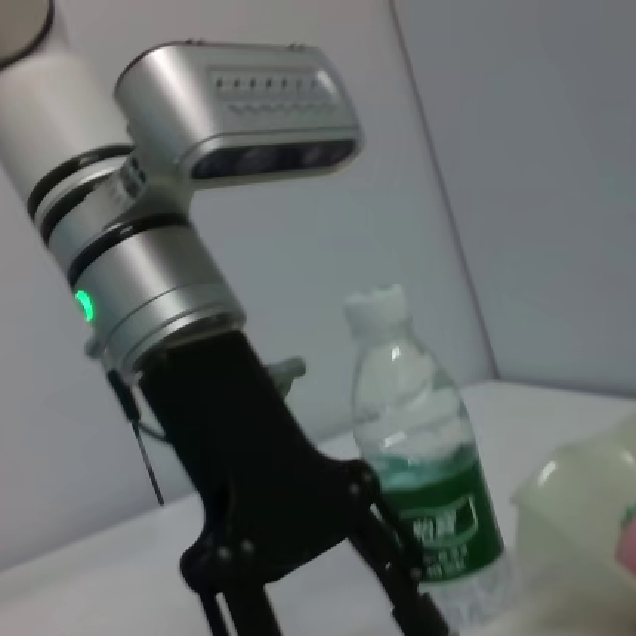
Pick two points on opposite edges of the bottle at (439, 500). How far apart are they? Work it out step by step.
True span ≈ 17.6 cm
Edges: (362, 295), (483, 618)
Span in the image = √((483 − 362)² + (618 − 295)²) = 345 px
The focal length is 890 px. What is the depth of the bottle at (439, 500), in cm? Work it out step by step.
Depth = focal length × true span ÷ span in the image = 890 × 17.6 ÷ 345 = 45.4 cm
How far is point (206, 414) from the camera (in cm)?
33.0
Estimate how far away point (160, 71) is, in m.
0.310
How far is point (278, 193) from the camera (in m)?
0.863
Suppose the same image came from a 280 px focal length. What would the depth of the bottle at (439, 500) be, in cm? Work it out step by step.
Depth = focal length × true span ÷ span in the image = 280 × 17.6 ÷ 345 = 14.3 cm
